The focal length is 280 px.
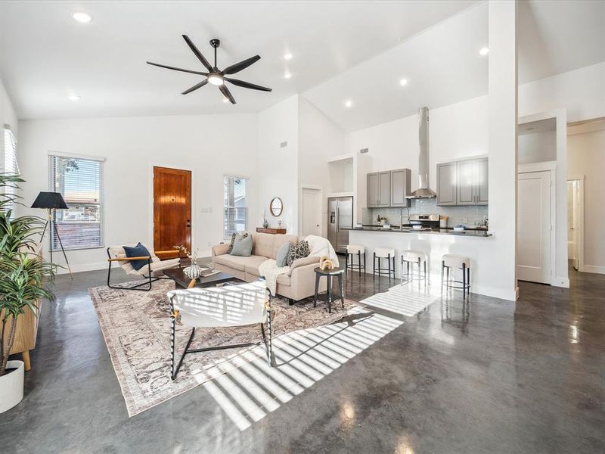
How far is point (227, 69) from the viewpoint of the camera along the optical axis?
4.12 meters

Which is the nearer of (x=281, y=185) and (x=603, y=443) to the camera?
(x=603, y=443)

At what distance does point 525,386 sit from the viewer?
203 cm

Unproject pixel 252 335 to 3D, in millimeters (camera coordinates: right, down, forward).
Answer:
(-515, 1129, 2887)

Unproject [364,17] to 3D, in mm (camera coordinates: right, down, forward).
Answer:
(1019, -3426, 4531)

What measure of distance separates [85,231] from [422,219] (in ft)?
25.3

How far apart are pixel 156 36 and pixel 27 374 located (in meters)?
4.03

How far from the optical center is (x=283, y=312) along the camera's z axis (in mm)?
3520

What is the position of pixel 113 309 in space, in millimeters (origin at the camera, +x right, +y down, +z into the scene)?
(-2437, 1069, 3584)

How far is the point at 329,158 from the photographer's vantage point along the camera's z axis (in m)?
8.57

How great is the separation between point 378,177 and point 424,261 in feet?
11.4

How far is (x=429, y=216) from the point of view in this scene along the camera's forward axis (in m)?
6.84

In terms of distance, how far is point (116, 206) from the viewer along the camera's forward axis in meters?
6.29

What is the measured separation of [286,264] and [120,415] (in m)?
2.65

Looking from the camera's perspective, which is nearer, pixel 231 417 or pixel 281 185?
pixel 231 417

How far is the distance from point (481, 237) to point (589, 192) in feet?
12.9

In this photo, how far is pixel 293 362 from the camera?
93.2 inches

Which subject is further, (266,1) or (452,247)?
(452,247)

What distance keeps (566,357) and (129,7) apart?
18.4 ft

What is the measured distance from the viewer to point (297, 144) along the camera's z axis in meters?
7.65

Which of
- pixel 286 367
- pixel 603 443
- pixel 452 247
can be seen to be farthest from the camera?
pixel 452 247

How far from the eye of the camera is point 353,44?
5.38 metres

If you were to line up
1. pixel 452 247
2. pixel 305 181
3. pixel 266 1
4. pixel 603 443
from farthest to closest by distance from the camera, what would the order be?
pixel 305 181, pixel 452 247, pixel 266 1, pixel 603 443
